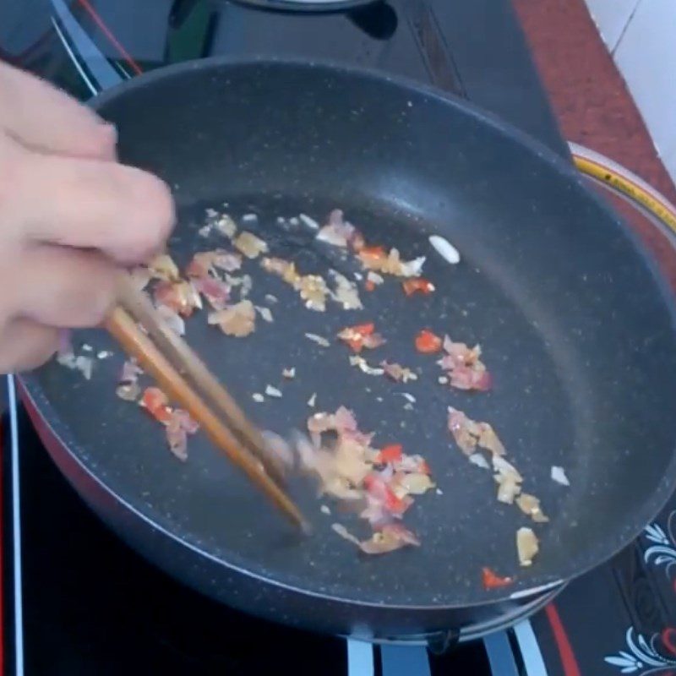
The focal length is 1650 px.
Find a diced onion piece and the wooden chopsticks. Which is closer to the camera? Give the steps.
Diced onion piece: at (389, 540), depth ≈ 72.7 cm
Wooden chopsticks: at (196, 391), depth ≈ 65.9 cm
Comparison: 65.9 < 72.7
Closer to the camera: wooden chopsticks
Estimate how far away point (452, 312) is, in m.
0.835
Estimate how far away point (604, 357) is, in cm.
83.1
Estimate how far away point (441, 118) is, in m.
0.852
